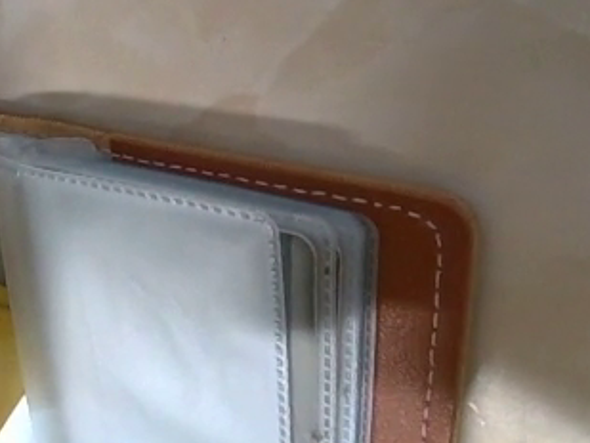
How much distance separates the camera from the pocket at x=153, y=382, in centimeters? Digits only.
12.4
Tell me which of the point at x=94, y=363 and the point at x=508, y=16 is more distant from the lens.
point at x=94, y=363
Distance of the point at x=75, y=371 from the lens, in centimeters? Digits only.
13.2
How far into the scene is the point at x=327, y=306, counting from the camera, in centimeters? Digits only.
10.6
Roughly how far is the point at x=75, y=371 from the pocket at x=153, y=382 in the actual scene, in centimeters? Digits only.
1.8
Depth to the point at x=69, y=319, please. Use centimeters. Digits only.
12.8
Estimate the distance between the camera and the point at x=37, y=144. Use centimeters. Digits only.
12.4
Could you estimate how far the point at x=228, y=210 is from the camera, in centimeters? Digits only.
10.5
